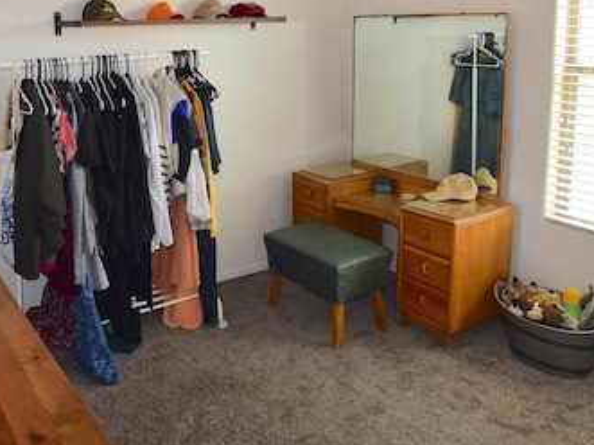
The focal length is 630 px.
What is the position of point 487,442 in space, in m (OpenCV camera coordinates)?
(0.73, 0.85, 2.68)

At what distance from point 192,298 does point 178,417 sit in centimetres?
83

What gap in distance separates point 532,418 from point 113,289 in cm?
195

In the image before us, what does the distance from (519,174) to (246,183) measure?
1.57m

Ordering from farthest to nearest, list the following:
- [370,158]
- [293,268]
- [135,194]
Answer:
[370,158]
[293,268]
[135,194]

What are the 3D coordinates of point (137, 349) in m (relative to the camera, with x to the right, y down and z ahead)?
(-0.83, 0.65, 3.22)

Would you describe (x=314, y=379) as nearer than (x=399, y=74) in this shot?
Yes

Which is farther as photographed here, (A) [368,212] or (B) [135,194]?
(A) [368,212]

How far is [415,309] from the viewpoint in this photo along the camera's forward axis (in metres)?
3.47

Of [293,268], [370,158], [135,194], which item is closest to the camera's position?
[135,194]

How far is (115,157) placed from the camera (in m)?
2.79

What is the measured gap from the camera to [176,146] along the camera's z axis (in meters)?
3.02

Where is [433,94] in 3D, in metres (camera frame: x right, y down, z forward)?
(0.77, -0.75, 3.71)

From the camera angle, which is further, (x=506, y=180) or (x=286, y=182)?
(x=286, y=182)

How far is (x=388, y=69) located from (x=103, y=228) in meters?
2.10

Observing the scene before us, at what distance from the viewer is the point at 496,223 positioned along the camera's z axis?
11.1ft

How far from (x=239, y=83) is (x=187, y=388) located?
1857 mm

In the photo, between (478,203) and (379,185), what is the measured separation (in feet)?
2.22

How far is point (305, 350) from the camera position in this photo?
3285 millimetres

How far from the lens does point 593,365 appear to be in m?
3.14

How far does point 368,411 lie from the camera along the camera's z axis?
283 centimetres

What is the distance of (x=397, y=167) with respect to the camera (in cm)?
398

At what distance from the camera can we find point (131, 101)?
9.34 feet
